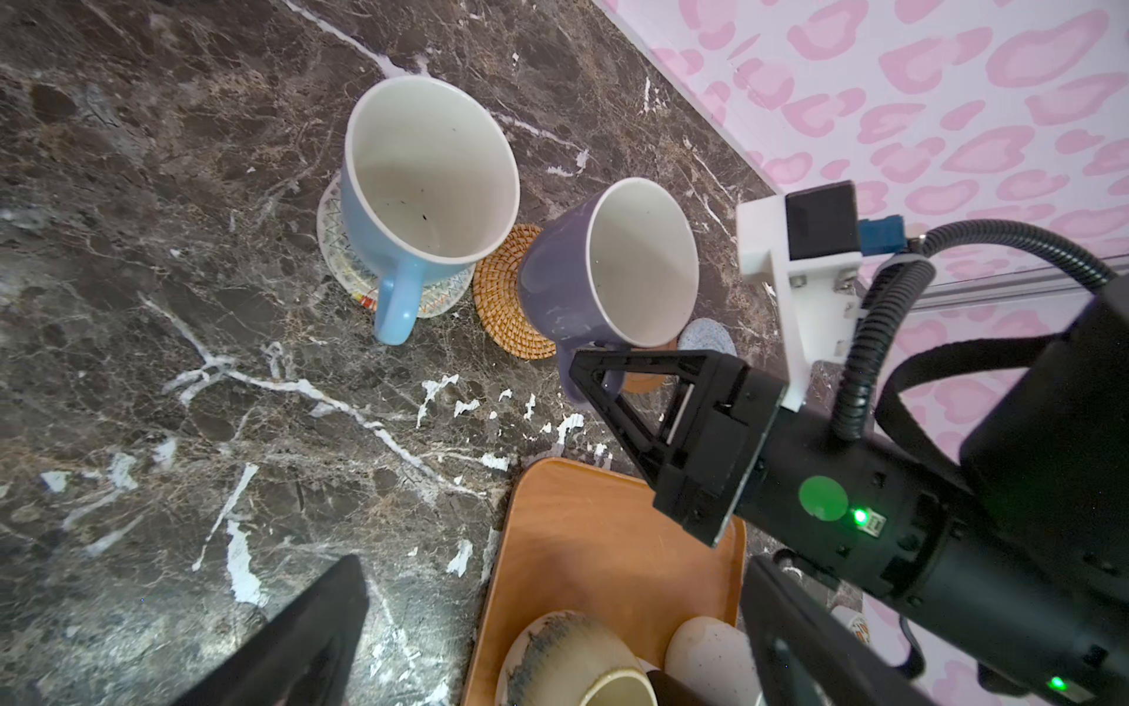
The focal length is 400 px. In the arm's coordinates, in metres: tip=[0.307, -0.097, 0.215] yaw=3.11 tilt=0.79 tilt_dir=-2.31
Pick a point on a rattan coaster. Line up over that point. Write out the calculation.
Rattan coaster: at (507, 325)
Going straight down, the gripper lands at: (377, 464)
Gap right in the picture: about 0.091 m
Gap up in the picture: about 0.095 m
Picture right, in the arm's axes = (cos(yaw), sin(yaw)) = (cos(3.11), sin(3.11)) = (-1.000, 0.032)
Picture up, in the arm's axes = (-sin(yaw), cos(yaw)) = (-0.032, -1.000)
Move = gap right * picture right + gap up * picture up = 0.091 * (-1.000, 0.032) + 0.095 * (-0.032, -1.000) = (-0.094, -0.092) m
New position = tip + move = (0.307, -0.097) + (-0.094, -0.092) = (0.213, -0.189) m
Distance to move = sqrt((-0.094)^2 + (-0.092)^2) = 0.132 m
Lined up before the move (within 0.02 m)? 0.132 >= 0.02, so no
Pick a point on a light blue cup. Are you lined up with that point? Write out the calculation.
Light blue cup: at (433, 126)
Going straight down, the gripper lands at: (377, 464)
Gap right in the picture: about 0.004 m
Gap up in the picture: about 0.175 m
Picture right, in the arm's axes = (cos(yaw), sin(yaw)) = (cos(3.11), sin(3.11)) = (-1.000, 0.032)
Picture up, in the arm's axes = (-sin(yaw), cos(yaw)) = (-0.032, -1.000)
Move = gap right * picture right + gap up * picture up = 0.004 * (-1.000, 0.032) + 0.175 * (-0.032, -1.000) = (-0.010, -0.175) m
New position = tip + move = (0.307, -0.097) + (-0.010, -0.175) = (0.297, -0.272) m
Distance to move = sqrt((-0.010)^2 + (-0.175)^2) = 0.175 m
Lined up (within 0.02 m)? 0.175 >= 0.02, so no
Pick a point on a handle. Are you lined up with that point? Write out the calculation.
Handle: at (401, 287)
Going straight down, the gripper lands at: (377, 464)
Gap right in the picture: about -0.012 m (measured in the arm's xy plane; from this camera angle, the point appears right of the landing spot)
Gap up in the picture: about 0.088 m
Picture right, in the arm's axes = (cos(yaw), sin(yaw)) = (cos(3.11), sin(3.11)) = (-1.000, 0.032)
Picture up, in the arm's axes = (-sin(yaw), cos(yaw)) = (-0.032, -1.000)
Move = gap right * picture right + gap up * picture up = -0.012 * (-1.000, 0.032) + 0.088 * (-0.032, -1.000) = (0.009, -0.088) m
New position = tip + move = (0.307, -0.097) + (0.009, -0.088) = (0.316, -0.185) m
Distance to move = sqrt(0.009^2 + (-0.088)^2) = 0.088 m
Lined up (within 0.02 m)? 0.088 >= 0.02, so no
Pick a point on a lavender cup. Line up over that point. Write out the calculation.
Lavender cup: at (585, 310)
Going straight down, the gripper lands at: (377, 464)
Gap right in the picture: about 0.079 m
Gap up in the picture: about 0.085 m
Picture right, in the arm's axes = (cos(yaw), sin(yaw)) = (cos(3.11), sin(3.11)) = (-1.000, 0.032)
Picture up, in the arm's axes = (-sin(yaw), cos(yaw)) = (-0.032, -1.000)
Move = gap right * picture right + gap up * picture up = 0.079 * (-1.000, 0.032) + 0.085 * (-0.032, -1.000) = (-0.082, -0.082) m
New position = tip + move = (0.307, -0.097) + (-0.082, -0.082) = (0.225, -0.179) m
Distance to move = sqrt((-0.082)^2 + (-0.082)^2) = 0.116 m
Lined up before the move (within 0.02 m)? 0.116 >= 0.02, so no
